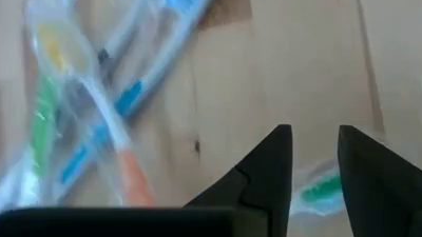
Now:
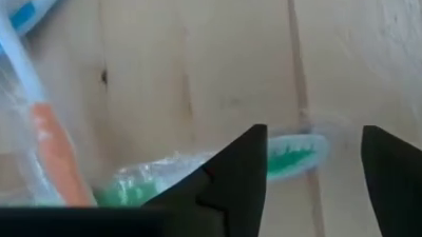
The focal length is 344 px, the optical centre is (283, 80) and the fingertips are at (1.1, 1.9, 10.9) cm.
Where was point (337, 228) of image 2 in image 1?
out of view
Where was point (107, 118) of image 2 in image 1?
[199, 182]
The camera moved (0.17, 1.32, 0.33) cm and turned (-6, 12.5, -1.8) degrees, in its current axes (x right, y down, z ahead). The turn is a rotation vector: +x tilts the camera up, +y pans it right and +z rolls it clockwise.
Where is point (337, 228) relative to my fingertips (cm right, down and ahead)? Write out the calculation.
Same point in image 1: out of view, so can't triangulate
Depth ~ 12.5 cm
Right of the camera = (x - centre x) * depth / focal length = (337 - 283) * 12.5 / 344 = 2.0 cm
Down from the camera = (y - centre y) * depth / focal length = (228 - 80) * 12.5 / 344 = 5.4 cm
From the fingertips = (right, down, depth) - fingertips = (2.0, 5.4, 12.5) - (1.1, 1.9, 10.9) = (0.9, 3.5, 1.6) cm
Would closing now pinch that exact spot? no
